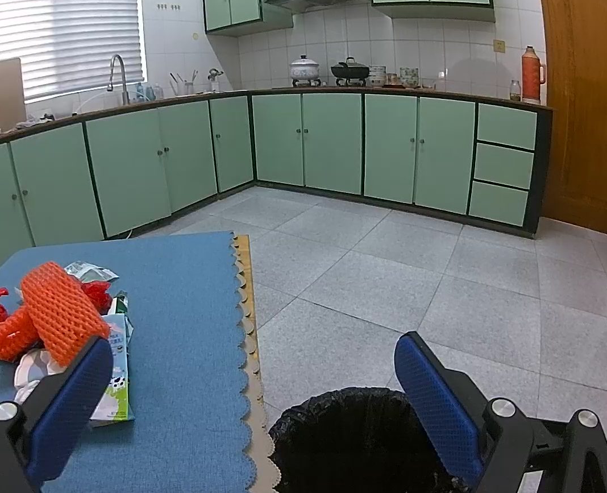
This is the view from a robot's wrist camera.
What is the distance between the spot at pixel (x=58, y=320) and the black bag at pixel (x=360, y=468), measured point to point? I need it in m.
Answer:
0.59 m.
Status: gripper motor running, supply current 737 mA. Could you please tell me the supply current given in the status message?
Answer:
737 mA
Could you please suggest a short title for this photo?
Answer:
Robot Gripper in a Green Kitchen
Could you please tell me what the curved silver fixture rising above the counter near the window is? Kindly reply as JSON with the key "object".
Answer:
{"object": "faucet"}
What's the z-distance of point (x=235, y=340) from the camera? I need it in m.
Answer:
0.40 m.
Point (x=414, y=33) vs the black bag at pixel (x=360, y=468): how much deeper into the scene is the first? I need it in m.
Answer:
1.63 m.
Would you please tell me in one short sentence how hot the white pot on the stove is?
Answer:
I can't tell the pot's temperature from a photo.
